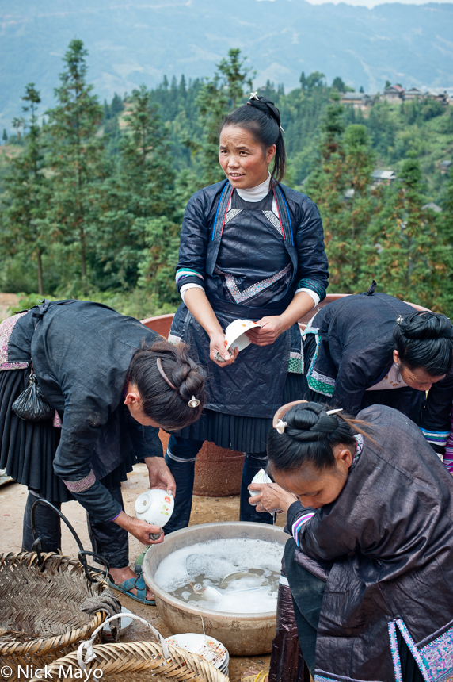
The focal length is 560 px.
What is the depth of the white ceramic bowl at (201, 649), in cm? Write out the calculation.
Opposite edges: (166, 638), (228, 670)
True span ≈ 22.7 cm
Apparent span = sqrt((228 - 166)^2 + (670 - 638)^2) = 70 px
Depth = focal length * true span / apparent span = 560 * 22.7 / 70 = 181.6 cm
